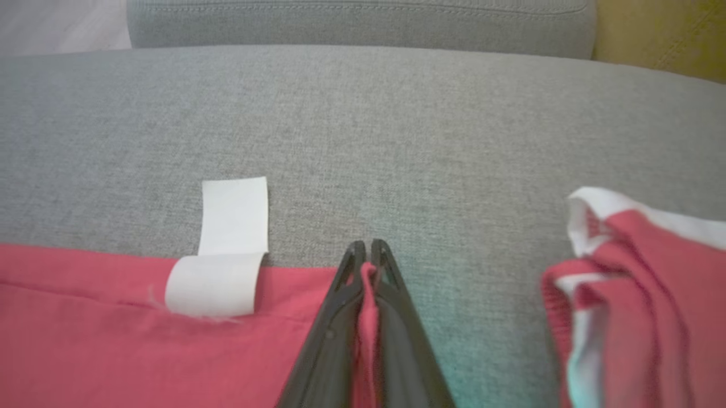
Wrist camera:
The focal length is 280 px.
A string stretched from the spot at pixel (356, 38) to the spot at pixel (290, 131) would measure 20.8 cm.
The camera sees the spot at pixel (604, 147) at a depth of 14.0 cm.
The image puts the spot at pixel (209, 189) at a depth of 11.9 cm.
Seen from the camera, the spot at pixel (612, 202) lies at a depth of 7.2 cm.
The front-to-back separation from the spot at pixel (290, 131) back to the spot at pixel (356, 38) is 15.8 cm.
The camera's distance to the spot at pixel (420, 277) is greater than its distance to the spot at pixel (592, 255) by 3.0 cm.
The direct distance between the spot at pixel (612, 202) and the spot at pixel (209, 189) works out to 13.9 cm.
